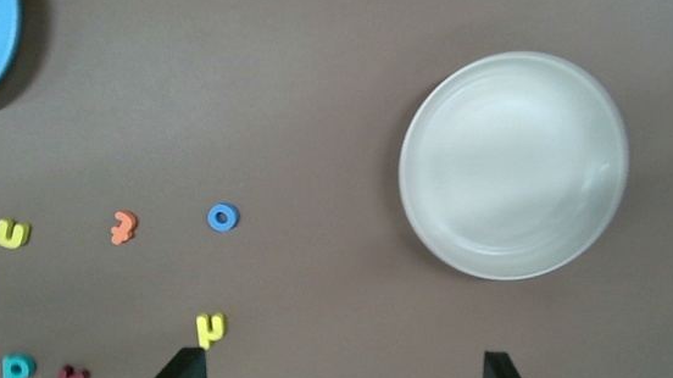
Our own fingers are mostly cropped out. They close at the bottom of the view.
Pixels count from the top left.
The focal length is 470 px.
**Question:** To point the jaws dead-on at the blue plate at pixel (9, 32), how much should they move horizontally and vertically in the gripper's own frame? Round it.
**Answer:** left: 11 in and up: 6 in

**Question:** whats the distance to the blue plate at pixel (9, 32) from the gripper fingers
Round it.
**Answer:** 16 in

